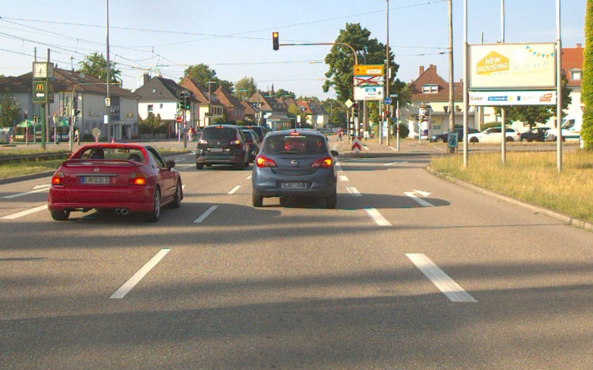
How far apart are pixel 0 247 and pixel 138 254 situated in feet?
6.14

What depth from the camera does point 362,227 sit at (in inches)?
513

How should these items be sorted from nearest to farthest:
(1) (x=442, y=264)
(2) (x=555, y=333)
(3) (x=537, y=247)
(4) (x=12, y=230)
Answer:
1. (2) (x=555, y=333)
2. (1) (x=442, y=264)
3. (3) (x=537, y=247)
4. (4) (x=12, y=230)

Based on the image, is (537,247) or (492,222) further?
(492,222)

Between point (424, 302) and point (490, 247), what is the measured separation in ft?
12.7

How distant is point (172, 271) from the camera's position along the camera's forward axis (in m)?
8.91

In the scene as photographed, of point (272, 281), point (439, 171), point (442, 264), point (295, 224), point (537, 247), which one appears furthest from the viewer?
point (439, 171)

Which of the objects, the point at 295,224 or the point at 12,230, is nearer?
the point at 12,230

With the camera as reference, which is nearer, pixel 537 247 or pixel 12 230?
pixel 537 247

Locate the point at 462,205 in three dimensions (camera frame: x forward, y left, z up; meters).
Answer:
(17.20, -3.48, -0.41)

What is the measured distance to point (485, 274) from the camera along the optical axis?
29.2 feet

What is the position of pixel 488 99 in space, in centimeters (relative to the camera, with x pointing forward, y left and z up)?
(2903, -686, 291)

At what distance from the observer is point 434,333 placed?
6.37 m

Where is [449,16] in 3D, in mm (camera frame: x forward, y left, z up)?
(51961, -9833, 10343)

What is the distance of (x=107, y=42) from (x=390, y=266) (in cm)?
3136

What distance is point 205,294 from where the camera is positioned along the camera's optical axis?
778cm

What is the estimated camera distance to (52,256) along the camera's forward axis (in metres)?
9.77

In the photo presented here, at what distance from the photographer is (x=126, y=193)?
40.0 ft

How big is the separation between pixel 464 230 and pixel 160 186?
492 centimetres

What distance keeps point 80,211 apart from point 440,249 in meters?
5.73

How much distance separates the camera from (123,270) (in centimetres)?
889

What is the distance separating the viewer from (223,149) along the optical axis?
30108mm

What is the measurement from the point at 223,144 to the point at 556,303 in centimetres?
2333
